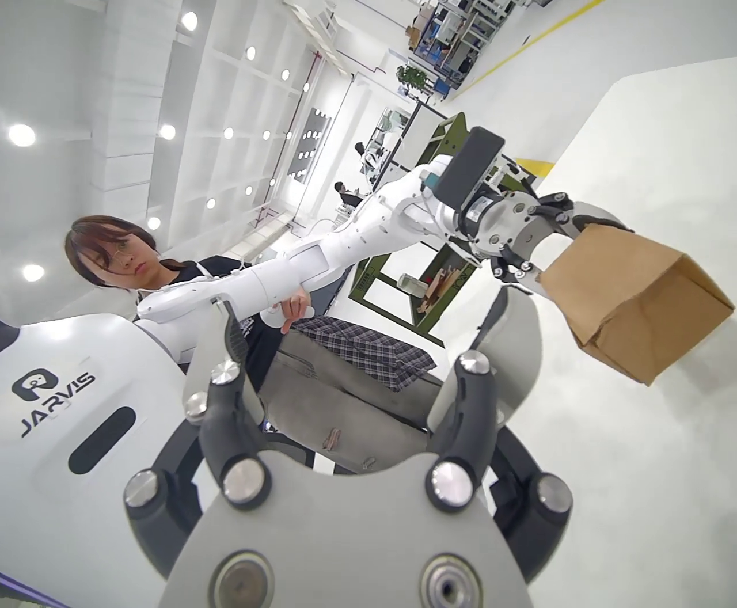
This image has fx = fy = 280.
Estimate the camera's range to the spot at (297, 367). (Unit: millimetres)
735 millimetres

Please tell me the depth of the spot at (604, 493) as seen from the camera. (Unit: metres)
0.230 metres

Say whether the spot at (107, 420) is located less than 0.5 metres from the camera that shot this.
yes

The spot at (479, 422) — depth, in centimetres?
6.5 centimetres

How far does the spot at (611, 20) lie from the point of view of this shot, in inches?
51.8 inches

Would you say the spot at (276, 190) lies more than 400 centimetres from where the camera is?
yes

